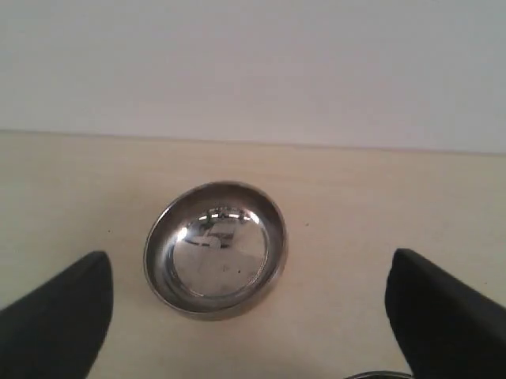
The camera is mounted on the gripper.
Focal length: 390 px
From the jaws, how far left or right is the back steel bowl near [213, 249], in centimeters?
The left/right displacement of the back steel bowl near [213, 249] relative to the tool tip is 4cm left.

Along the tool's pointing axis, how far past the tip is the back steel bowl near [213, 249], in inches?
Moving straight along its axis, the tool tip reaches the level of the back steel bowl near [213, 249] after 11in.

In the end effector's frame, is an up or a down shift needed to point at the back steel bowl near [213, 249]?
To aim directly at the back steel bowl near [213, 249], the end effector must shift, in its own frame, down.

